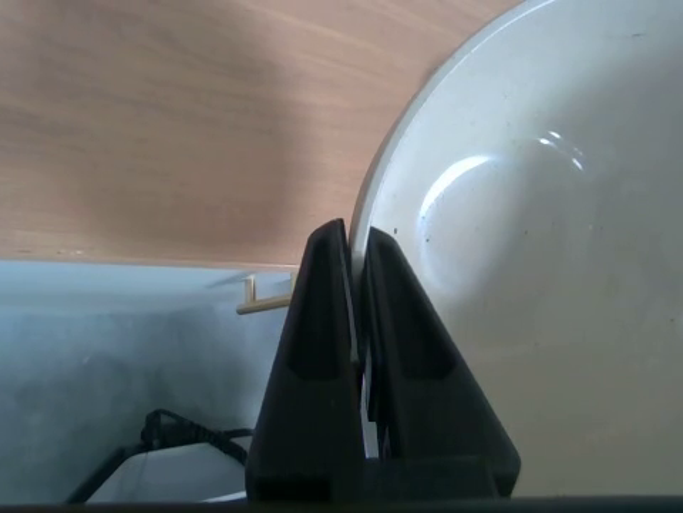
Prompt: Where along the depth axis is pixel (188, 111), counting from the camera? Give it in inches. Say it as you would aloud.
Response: seven inches

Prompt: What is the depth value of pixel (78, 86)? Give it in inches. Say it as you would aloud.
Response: six inches

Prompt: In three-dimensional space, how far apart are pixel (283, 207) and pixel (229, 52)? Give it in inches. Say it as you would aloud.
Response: three inches

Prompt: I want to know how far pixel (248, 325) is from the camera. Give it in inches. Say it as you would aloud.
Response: thirty-nine inches

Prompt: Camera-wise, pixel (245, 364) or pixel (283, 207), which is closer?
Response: pixel (283, 207)

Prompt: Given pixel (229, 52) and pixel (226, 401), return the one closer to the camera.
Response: pixel (229, 52)

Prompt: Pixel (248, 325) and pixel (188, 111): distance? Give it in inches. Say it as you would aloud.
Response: thirty-three inches

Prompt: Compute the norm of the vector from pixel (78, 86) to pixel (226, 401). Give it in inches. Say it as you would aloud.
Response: thirty-five inches

